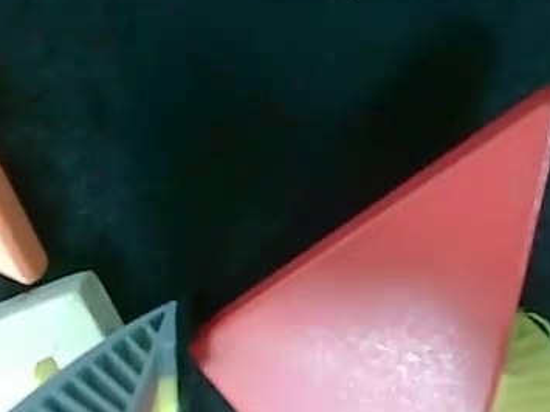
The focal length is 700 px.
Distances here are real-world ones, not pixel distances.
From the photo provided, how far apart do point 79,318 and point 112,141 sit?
0.097ft

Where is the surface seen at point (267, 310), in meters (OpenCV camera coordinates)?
(-0.001, 0.017, 0.112)

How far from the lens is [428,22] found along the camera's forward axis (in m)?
0.101

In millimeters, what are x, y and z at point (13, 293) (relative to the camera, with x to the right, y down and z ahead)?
(-45, 15, 119)

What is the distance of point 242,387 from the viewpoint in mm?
118

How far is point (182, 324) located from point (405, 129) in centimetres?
4.9

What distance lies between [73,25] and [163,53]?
14 millimetres

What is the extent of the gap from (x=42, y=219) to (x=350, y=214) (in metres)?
0.050

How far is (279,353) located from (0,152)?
55 millimetres

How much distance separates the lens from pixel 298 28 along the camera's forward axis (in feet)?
0.333

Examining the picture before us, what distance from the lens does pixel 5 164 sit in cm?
11.0

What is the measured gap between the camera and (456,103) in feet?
0.344

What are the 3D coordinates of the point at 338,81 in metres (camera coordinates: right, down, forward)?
(0.009, -0.018, 0.104)

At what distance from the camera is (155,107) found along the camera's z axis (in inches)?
4.18

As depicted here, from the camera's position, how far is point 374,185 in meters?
0.110

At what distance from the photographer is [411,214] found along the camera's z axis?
10.3 cm

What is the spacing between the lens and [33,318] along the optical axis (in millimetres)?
114
